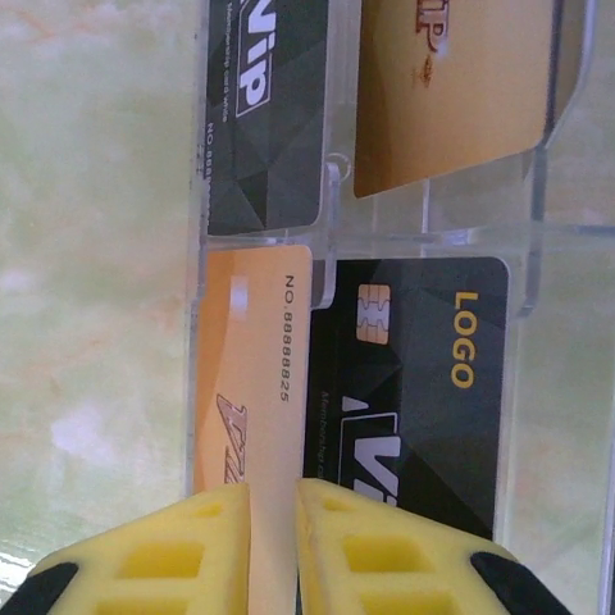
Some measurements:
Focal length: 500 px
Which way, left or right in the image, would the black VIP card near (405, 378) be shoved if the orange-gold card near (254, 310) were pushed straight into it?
Right.
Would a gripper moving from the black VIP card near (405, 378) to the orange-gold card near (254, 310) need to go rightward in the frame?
No.
